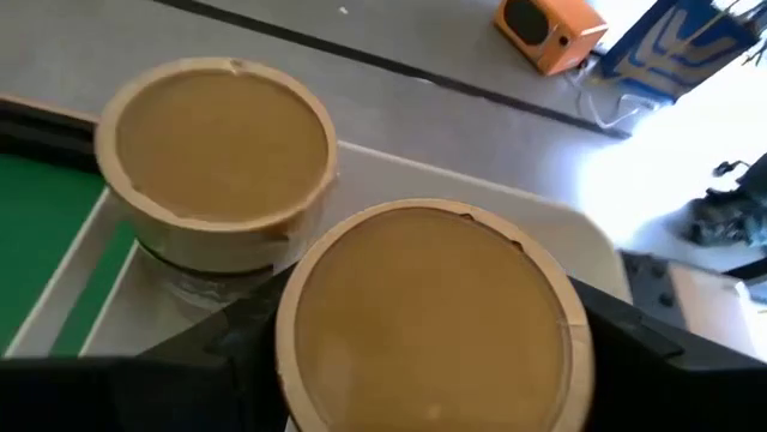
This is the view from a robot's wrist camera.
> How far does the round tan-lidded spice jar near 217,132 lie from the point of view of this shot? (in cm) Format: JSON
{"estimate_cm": 11.2}
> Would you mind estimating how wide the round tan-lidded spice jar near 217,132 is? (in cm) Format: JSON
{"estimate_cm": 6.0}
